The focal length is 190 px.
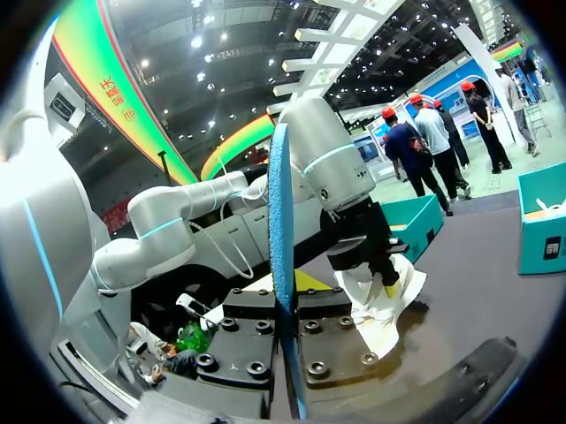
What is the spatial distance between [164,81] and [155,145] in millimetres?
2284

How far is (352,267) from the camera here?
0.805ft

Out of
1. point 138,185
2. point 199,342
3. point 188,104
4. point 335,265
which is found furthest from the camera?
point 138,185

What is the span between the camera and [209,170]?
6.34 m

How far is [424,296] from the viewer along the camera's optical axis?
351 millimetres

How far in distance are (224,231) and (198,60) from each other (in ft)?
14.98

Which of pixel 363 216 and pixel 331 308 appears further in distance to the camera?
pixel 363 216

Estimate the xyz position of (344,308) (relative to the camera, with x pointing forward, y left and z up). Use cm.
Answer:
(7.7, -2.9, -5.1)

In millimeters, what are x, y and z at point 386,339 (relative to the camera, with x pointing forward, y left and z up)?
(226, -177, -237)

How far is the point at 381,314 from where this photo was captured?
0.859 ft

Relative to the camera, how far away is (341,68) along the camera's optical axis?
18.521 feet

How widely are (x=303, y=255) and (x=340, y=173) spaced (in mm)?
2680

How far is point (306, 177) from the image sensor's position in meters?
0.30

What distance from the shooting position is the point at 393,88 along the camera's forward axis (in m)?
6.76

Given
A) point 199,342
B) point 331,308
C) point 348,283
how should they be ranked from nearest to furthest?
point 331,308 → point 348,283 → point 199,342

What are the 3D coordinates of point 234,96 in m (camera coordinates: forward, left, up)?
(5.515, 1.723, 3.666)

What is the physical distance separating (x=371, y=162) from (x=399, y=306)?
7615 mm

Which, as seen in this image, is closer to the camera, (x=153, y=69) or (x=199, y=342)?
(x=199, y=342)

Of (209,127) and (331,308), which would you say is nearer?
(331,308)

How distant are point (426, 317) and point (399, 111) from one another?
8128 millimetres

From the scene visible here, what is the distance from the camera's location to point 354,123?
297.65 inches

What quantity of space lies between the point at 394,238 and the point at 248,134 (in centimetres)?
706.5

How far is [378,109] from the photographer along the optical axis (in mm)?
7304
